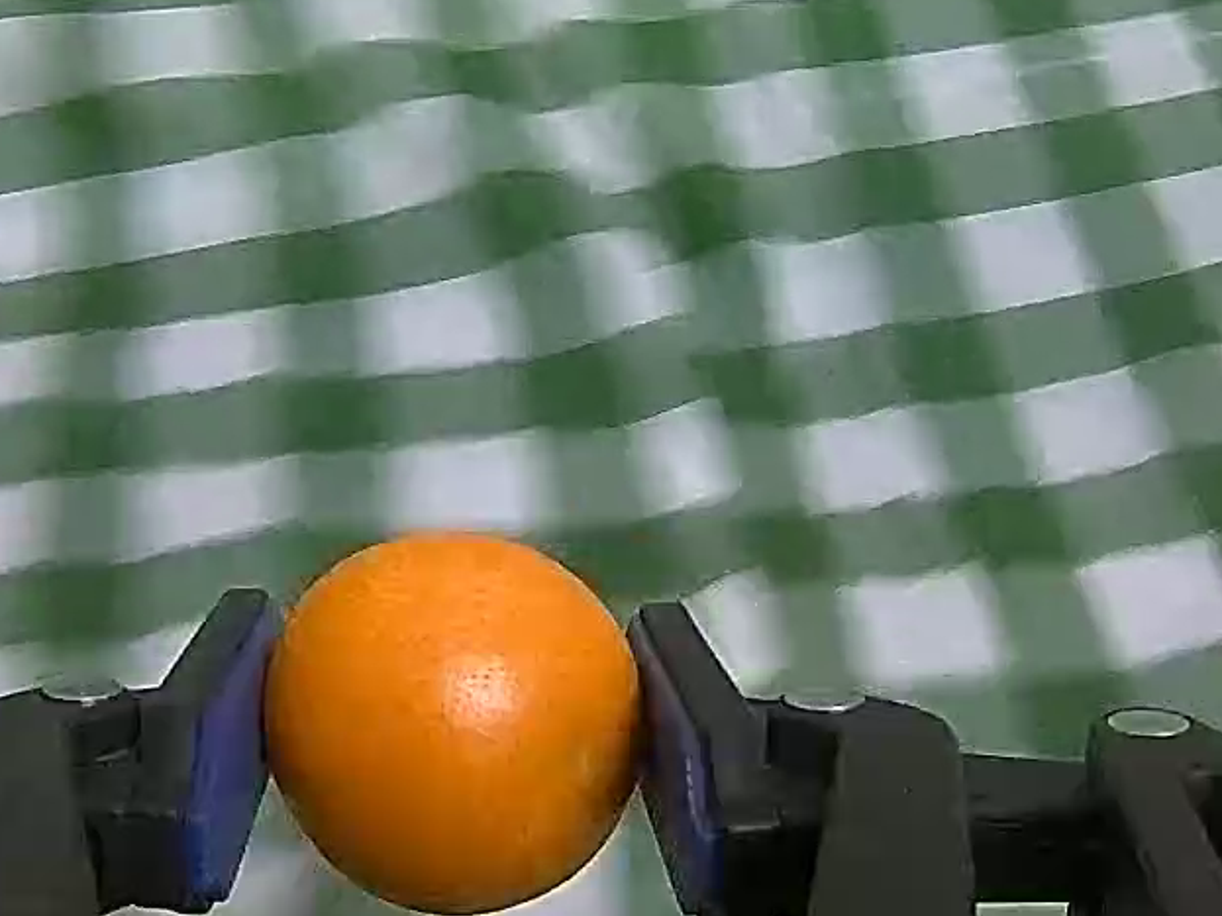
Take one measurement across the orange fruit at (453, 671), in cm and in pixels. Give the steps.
Physical span ≈ 3.3 cm
Edges: (453, 534), (453, 913)
Span in the image = 913 - 534 = 379 px
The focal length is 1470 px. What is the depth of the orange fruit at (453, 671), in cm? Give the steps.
Distance = focal length * physical span / span in the image = 1470 * 3.3 / 379 = 12.8 cm
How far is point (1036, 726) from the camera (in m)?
0.28
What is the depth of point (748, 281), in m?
0.39
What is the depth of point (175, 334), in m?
0.39
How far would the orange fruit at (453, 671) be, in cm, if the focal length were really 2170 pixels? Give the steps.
Distance = focal length * physical span / span in the image = 2170 * 3.3 / 379 = 18.9 cm
